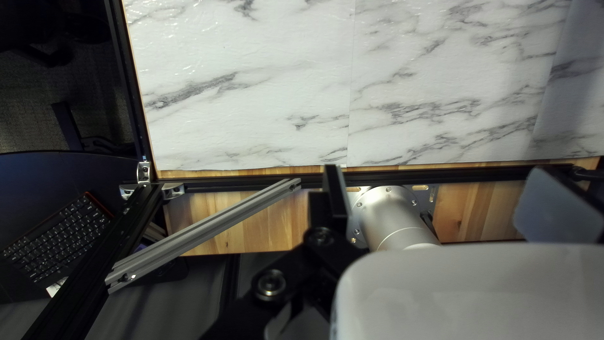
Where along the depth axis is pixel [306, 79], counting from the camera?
roughly 48.5 cm

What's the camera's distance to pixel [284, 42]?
roughly 46.2 cm

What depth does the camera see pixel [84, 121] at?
roughly 135.5 cm

